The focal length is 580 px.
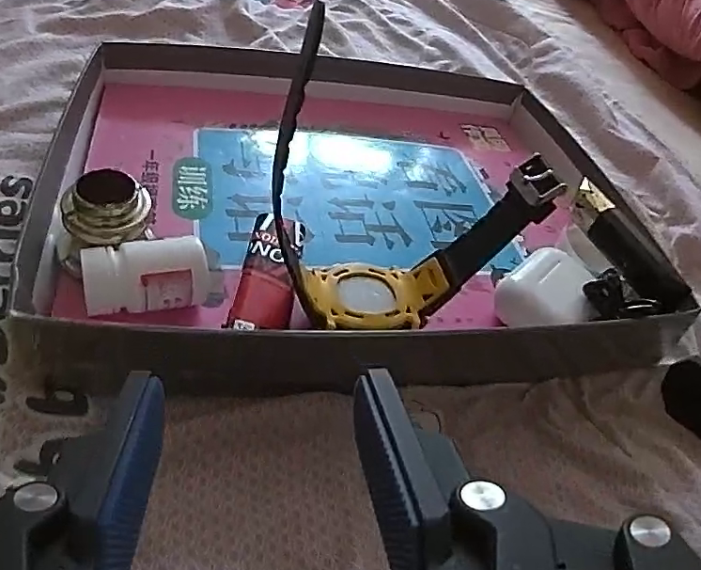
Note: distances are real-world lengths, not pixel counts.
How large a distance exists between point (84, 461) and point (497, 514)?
6.3 centimetres

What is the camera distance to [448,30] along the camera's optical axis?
1.845 feet

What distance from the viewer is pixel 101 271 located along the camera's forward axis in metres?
0.191

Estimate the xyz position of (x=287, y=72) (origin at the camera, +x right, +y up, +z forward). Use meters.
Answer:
(-0.039, 0.136, 0.352)

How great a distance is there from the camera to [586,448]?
23.3cm

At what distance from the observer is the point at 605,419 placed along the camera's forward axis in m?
0.247

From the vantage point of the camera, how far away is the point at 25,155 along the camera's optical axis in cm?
26.2

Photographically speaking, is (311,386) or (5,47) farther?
(5,47)

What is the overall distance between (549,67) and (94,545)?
0.560 meters

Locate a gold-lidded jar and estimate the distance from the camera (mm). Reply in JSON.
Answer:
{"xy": [104, 206], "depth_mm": 201}

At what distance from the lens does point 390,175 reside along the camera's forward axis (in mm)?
320

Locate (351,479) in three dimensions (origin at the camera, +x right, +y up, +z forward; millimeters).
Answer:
(2, -68, 196)

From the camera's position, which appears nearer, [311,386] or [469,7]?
[311,386]

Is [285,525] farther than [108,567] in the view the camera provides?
Yes

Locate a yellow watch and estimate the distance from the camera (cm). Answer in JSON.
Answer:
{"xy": [367, 295], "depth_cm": 22.6}

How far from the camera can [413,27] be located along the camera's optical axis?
51.9 centimetres

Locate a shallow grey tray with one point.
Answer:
(344, 366)

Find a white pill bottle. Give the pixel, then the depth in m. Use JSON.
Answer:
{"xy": [147, 272], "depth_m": 0.197}

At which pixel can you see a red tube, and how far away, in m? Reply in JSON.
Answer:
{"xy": [264, 286], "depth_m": 0.224}

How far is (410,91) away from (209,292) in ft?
0.750

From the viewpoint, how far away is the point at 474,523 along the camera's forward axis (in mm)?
77

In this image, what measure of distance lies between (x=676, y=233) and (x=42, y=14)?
20.23 inches
